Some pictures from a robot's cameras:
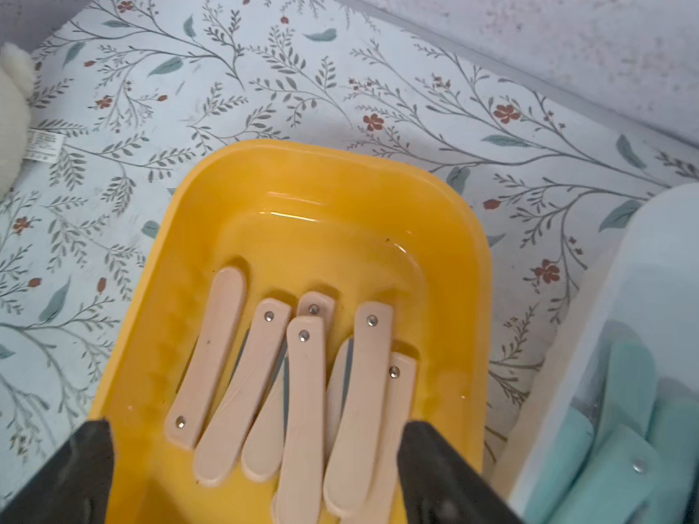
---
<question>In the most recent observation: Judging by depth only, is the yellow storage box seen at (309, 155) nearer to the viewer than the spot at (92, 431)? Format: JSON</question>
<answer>{"result": false}</answer>
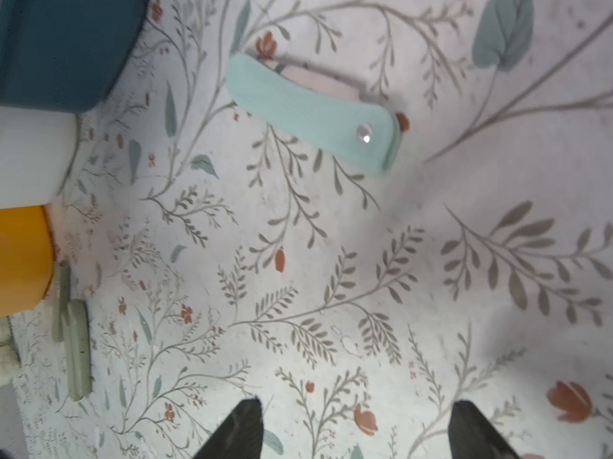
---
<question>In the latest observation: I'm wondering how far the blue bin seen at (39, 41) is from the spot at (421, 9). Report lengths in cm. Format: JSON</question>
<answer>{"result_cm": 21.4}</answer>
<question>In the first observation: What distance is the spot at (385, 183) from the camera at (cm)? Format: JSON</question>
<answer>{"result_cm": 23.8}</answer>
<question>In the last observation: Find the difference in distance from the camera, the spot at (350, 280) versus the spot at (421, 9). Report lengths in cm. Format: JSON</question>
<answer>{"result_cm": 3.1}</answer>
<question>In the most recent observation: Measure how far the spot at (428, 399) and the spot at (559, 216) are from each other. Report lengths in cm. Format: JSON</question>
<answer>{"result_cm": 7.9}</answer>
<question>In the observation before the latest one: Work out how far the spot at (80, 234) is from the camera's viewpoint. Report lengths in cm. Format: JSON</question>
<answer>{"result_cm": 27.0}</answer>
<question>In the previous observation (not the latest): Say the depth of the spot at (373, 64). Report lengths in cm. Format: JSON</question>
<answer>{"result_cm": 33.4}</answer>
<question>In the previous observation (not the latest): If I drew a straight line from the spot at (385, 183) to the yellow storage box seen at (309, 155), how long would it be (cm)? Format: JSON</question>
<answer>{"result_cm": 4.4}</answer>
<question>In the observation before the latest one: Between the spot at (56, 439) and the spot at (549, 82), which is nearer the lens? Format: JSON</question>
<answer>{"result": "spot at (56, 439)"}</answer>
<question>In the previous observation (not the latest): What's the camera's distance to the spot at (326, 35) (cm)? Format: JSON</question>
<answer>{"result_cm": 34.1}</answer>
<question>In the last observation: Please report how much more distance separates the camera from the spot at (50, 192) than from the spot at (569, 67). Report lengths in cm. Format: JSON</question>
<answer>{"result_cm": 28.2}</answer>
